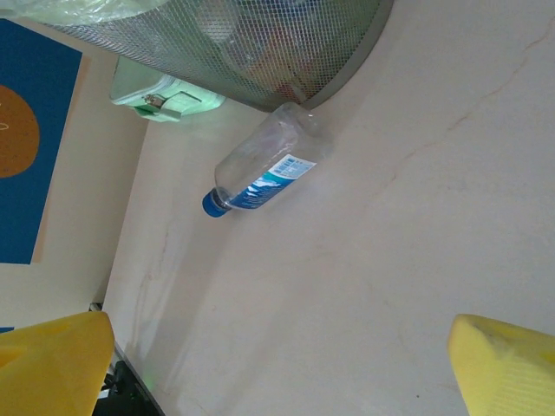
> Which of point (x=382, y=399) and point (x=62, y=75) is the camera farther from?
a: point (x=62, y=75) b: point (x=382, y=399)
a
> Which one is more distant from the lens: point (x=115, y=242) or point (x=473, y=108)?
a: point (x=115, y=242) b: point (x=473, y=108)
a
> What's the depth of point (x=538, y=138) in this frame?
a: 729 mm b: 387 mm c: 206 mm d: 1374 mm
c
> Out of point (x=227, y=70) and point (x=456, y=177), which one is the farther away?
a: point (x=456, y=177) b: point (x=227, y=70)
b
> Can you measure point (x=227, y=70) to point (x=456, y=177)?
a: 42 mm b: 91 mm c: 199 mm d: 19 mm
c
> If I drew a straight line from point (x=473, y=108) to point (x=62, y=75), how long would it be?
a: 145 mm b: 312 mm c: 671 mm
c
